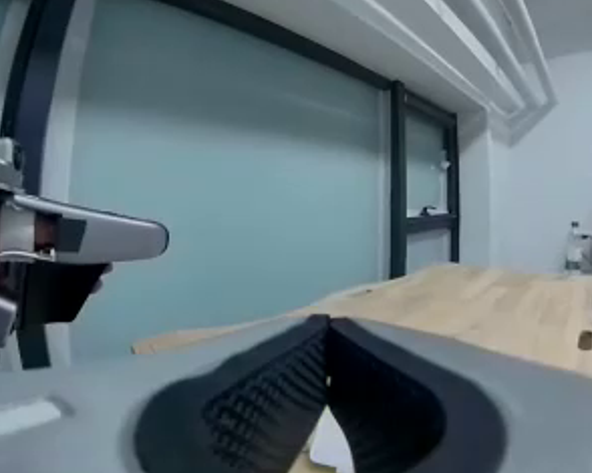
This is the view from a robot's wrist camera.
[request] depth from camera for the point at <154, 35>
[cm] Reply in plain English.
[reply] Its depth is about 87.4 cm.
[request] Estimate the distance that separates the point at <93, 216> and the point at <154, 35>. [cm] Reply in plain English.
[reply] Just about 105.2 cm.
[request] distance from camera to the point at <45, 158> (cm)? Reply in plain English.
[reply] About 75.1 cm.
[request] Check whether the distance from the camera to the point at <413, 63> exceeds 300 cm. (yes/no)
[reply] no
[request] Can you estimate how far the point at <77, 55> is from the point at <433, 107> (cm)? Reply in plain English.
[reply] 219.9 cm or so.
